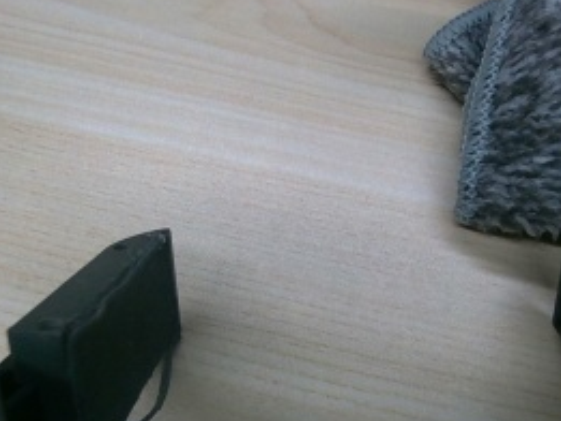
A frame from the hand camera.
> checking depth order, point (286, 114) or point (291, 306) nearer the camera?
Point (291, 306)
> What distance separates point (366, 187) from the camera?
About 11.7 cm
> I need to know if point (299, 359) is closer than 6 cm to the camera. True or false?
False
